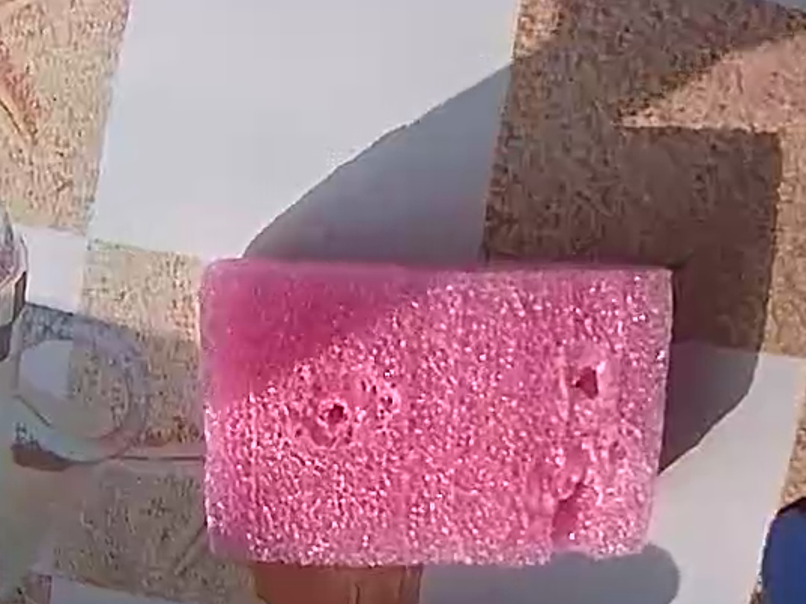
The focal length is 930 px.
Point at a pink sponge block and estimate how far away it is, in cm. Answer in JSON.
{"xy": [382, 413], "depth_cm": 13.4}
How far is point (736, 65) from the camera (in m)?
0.16
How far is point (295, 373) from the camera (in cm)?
13.4
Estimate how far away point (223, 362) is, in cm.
13.3
